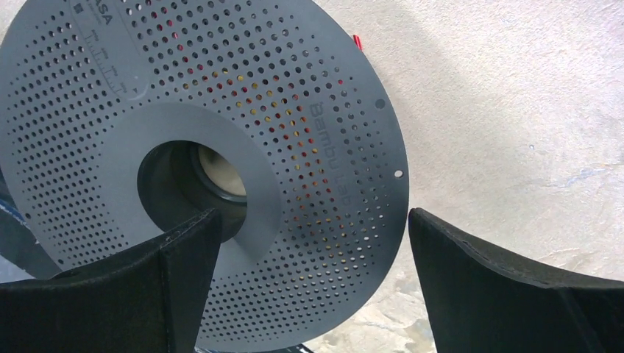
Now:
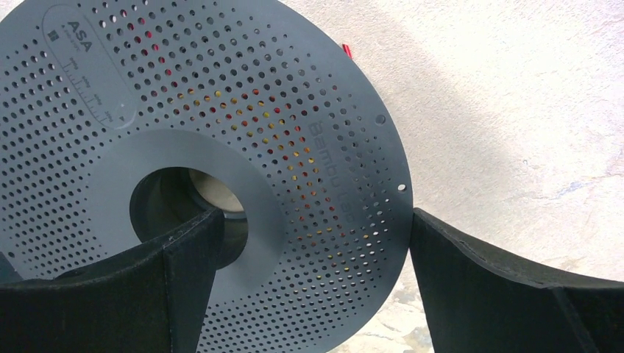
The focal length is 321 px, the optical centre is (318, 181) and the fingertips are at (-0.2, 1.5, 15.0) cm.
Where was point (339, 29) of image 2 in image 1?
[339, 10]
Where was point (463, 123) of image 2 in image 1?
[465, 105]
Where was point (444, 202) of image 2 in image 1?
[446, 188]
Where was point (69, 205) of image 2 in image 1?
[82, 171]
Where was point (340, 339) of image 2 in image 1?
[331, 324]
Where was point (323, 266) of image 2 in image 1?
[317, 248]
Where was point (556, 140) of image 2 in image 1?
[565, 124]
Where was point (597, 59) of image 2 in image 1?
[609, 38]
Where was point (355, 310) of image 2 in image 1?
[346, 296]
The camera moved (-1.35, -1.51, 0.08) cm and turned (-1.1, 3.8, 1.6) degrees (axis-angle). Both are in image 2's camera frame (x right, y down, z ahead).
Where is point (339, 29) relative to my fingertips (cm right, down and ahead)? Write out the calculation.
Same point in image 1: (339, 10)
Lens distortion: small
With the camera's turn undone = (339, 10) rotated by (1.1, -3.8, -1.6) degrees = (313, 2)
Parallax in y = 2 - 29 = -27 px
Pixels from centre = 2 - 181 = -179 px
Depth = (focal length * move down - pixels from centre * move ahead) / parallax = (321 * (-1.51) - (-179) * 0.08) / (-27) = (-484.71 - (-14.32)) / (-27) = -470.39 / (-27) = 17.4 cm
Right of the camera = (x - centre x) * depth / focal length = (339 - 318) * 17.4 / 321 = 1.1 cm
Down from the camera = (y - centre y) * depth / focal length = (29 - 181) * 17.4 / 321 = -8.2 cm
From the fingertips = (right, down, depth) - fingertips = (1.1, -8.2, 17.4) - (-0.2, 1.5, 15.0) = (1.3, -9.7, 2.4) cm
If I closed now, would that point be between the fingertips? no
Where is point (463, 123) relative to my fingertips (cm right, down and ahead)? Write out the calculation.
Same point in image 1: (465, 105)
Lens distortion: small
With the camera's turn undone = (465, 105) rotated by (1.1, -3.8, -1.6) degrees = (438, 97)
Parallax in y = 97 - 123 = -26 px
Pixels from centre = 97 - 181 = -84 px
Depth = (focal length * move down - pixels from centre * move ahead) / parallax = (321 * (-1.51) - (-84) * 0.08) / (-26) = (-484.71 - (-6.72)) / (-26) = -477.99 / (-26) = 18.4 cm
Right of the camera = (x - centre x) * depth / focal length = (463 - 318) * 18.4 / 321 = 8.3 cm
Down from the camera = (y - centre y) * depth / focal length = (123 - 181) * 18.4 / 321 = -3.3 cm
From the fingertips = (right, down, depth) - fingertips = (8.3, -3.3, 18.4) - (-0.2, 1.5, 15.0) = (8.5, -4.8, 3.4) cm
If I closed now, would that point be between the fingertips? no
